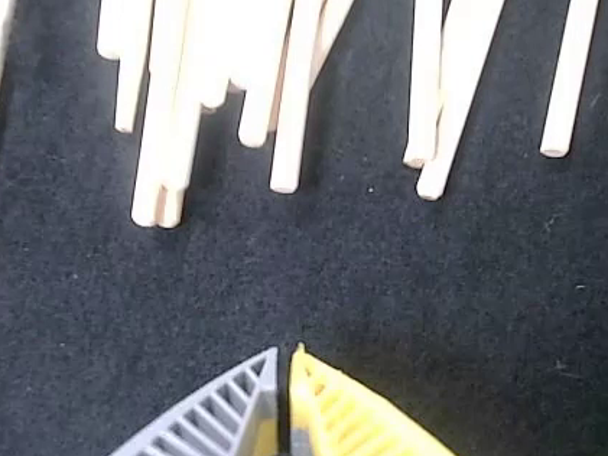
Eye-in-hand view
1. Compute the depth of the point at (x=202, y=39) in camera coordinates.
Approximately 152 mm.
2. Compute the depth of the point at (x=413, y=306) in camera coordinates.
Approximately 144 mm.
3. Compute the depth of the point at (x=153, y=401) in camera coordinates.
Approximately 145 mm.
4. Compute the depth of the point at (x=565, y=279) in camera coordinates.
Approximately 142 mm.
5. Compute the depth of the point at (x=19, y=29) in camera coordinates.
Approximately 166 mm.
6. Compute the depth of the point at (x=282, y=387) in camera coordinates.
Approximately 142 mm.
